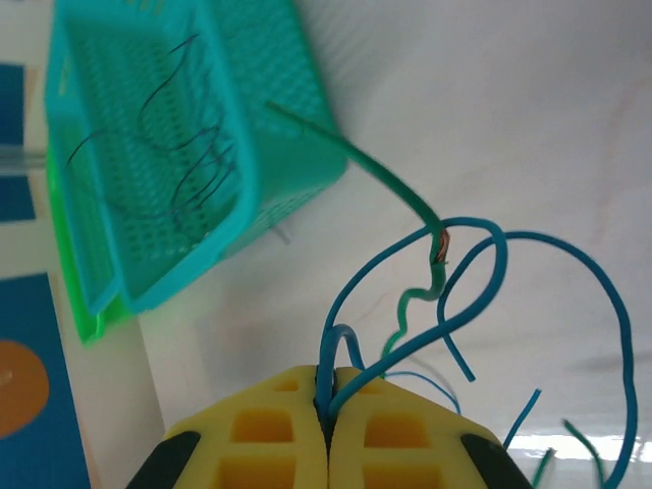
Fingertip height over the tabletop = 14.2 centimeters
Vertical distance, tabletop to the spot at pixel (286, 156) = 6.6 centimeters
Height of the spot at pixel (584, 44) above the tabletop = 0.0 centimeters
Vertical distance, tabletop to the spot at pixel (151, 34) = 3.0 centimeters
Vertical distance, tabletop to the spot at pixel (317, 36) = 0.0 centimeters
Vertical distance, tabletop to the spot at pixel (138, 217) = 8.6 centimeters
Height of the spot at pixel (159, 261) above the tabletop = 7.8 centimeters
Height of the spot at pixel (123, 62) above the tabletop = 6.4 centimeters
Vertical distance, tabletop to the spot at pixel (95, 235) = 8.1 centimeters
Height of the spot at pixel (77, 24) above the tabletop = 9.9 centimeters
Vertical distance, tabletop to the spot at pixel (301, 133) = 4.7 centimeters
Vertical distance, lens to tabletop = 19.7 centimeters
